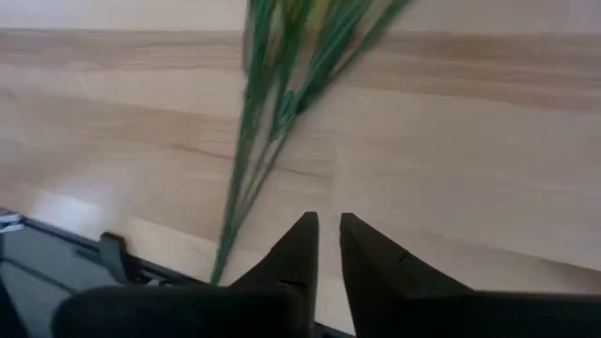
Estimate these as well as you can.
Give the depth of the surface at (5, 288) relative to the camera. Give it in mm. 436 mm
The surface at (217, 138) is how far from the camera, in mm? 187 mm
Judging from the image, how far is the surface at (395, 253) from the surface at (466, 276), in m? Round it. 0.11 m
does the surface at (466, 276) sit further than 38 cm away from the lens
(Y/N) N
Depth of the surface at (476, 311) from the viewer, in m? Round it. 0.04 m
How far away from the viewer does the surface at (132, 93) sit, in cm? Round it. 20 cm
